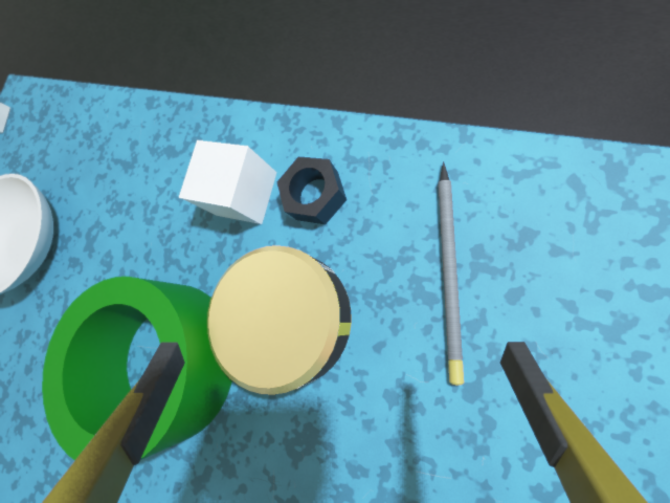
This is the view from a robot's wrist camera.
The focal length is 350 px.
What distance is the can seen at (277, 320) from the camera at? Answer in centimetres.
About 19.8 centimetres from the camera.

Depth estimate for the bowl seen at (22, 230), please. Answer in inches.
Its depth is about 12.8 inches.

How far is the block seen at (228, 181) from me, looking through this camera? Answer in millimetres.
It's about 221 millimetres away.

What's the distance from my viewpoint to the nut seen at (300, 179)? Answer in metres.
Its depth is about 0.240 metres.

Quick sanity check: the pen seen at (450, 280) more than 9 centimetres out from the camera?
Yes

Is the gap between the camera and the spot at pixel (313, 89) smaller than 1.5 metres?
Yes

